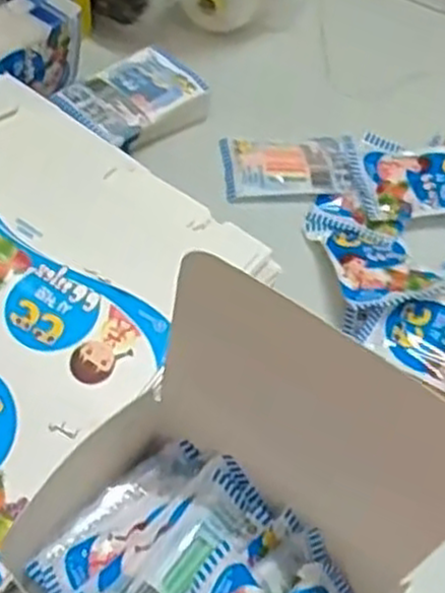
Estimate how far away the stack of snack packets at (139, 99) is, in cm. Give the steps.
Edges: (50, 98), (210, 93)
True size ≈ 11.9 cm
Size in pixels = √((210 − 50)² + (98 − 93)²) = 160 px
Focal length ≈ 780 px
Depth = focal length × true size ÷ size in pixels = 780 × 11.9 ÷ 160 = 58.0 cm
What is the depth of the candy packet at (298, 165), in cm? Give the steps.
Edges: (223, 169), (352, 162)
True size ≈ 9.6 cm
Size in pixels = √((352 − 223)² + (169 − 162)²) = 129 px
Depth = focal length × true size ÷ size in pixels = 780 × 9.6 ÷ 129 = 58.0 cm
